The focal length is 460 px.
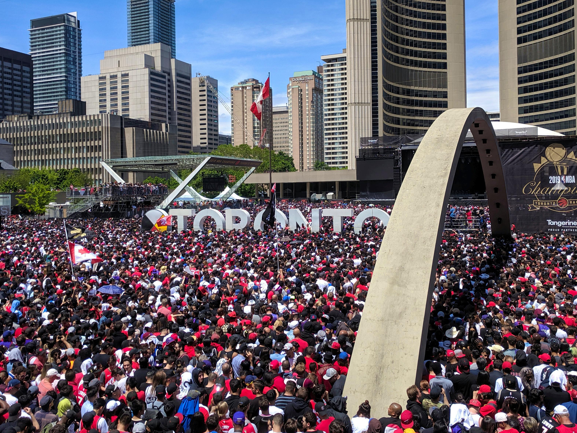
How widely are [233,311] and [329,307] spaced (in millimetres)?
2193

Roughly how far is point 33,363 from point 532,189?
2552 cm

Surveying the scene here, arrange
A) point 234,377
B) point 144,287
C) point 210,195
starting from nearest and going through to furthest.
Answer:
point 234,377
point 144,287
point 210,195

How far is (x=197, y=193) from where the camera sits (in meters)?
49.1

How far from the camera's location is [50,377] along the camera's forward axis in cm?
704

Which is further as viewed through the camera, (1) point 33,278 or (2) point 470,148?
(2) point 470,148

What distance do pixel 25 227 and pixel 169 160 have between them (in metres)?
16.5

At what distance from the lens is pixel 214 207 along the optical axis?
42636 millimetres

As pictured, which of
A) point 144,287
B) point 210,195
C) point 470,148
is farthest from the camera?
point 210,195

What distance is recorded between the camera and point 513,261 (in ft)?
52.0

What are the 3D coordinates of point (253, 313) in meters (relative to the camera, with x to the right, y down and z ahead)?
(-0.80, 2.17, 10.37)

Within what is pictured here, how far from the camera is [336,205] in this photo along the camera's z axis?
47.6 metres

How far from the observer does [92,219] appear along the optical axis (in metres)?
39.4

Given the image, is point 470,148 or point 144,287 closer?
point 144,287

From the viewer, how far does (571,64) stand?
71.5 metres

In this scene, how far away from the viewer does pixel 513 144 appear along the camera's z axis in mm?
25857

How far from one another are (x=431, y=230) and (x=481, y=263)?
25.9ft

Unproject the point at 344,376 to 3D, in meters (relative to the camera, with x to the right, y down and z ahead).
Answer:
(0.88, 2.50, 7.27)

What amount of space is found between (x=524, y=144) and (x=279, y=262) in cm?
1744

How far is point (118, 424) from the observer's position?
5451 mm

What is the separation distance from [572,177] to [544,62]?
203ft

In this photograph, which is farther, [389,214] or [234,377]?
[389,214]

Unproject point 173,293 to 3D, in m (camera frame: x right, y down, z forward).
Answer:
(-3.06, 2.03, 12.20)
